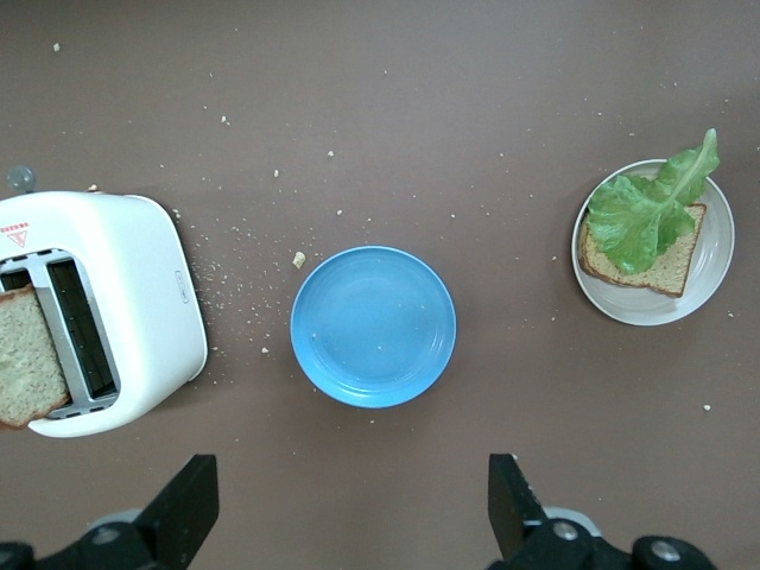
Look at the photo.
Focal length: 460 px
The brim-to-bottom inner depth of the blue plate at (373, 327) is 0.6 in.
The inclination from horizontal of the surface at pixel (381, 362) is 2 deg.
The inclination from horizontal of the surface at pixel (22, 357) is 84 deg.
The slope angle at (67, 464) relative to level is 0 deg.
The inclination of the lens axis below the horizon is 83 deg.
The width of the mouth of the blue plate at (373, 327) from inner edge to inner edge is 7.3 in.
